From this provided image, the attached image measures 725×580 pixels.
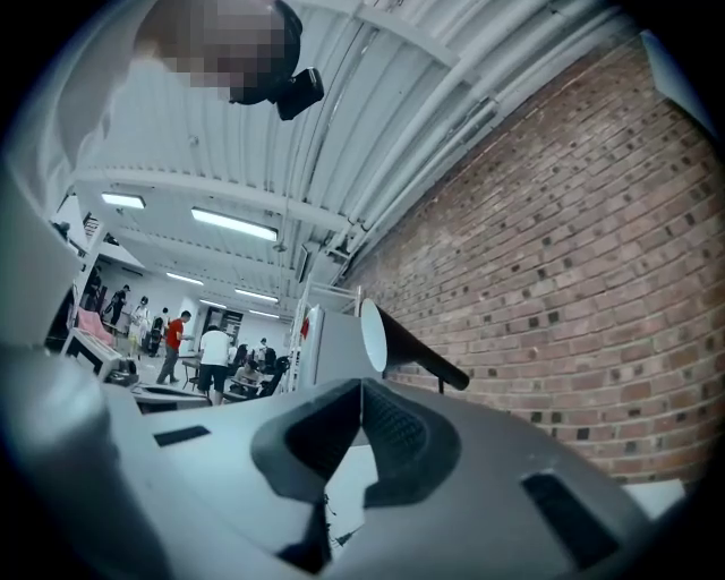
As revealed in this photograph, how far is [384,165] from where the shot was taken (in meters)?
1.111

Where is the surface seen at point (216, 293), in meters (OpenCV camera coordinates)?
(-4.575, 0.031, 4.396)

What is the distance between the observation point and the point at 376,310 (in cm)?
35.2

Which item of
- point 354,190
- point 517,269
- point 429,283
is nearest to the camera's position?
point 517,269

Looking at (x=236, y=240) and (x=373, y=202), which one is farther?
(x=236, y=240)

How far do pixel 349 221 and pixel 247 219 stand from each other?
1.663 m

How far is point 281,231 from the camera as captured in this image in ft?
7.172

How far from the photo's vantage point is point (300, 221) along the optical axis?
7.275 ft

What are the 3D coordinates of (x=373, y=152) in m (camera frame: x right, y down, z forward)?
(0.095, -1.314, 1.330)

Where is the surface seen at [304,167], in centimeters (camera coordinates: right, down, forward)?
(-60.5, -129.6, 147.3)

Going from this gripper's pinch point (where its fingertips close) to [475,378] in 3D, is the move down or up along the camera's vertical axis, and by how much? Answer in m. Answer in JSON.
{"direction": "down", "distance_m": 0.334}

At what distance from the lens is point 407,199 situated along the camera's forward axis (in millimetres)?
1434

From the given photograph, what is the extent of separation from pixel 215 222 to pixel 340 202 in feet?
5.276

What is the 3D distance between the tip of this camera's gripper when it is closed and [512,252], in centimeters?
87.1

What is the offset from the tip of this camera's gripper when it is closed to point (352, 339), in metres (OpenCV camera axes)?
(-0.063, 0.267, 1.045)

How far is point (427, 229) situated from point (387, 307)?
713 mm

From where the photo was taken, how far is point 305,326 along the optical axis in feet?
4.085

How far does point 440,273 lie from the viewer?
1.004 metres

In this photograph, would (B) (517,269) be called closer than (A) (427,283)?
Yes

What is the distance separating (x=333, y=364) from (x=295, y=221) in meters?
2.027

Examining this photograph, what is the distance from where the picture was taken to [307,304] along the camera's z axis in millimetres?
1641

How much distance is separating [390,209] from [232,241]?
2921 millimetres

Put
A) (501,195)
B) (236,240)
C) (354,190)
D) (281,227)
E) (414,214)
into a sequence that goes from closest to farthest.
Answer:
1. (501,195)
2. (414,214)
3. (354,190)
4. (281,227)
5. (236,240)

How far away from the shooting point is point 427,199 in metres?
1.266

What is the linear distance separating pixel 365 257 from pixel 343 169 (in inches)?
43.08

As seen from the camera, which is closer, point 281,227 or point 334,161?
point 334,161

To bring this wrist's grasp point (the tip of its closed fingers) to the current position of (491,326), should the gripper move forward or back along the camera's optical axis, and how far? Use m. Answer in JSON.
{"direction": "forward", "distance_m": 0.537}
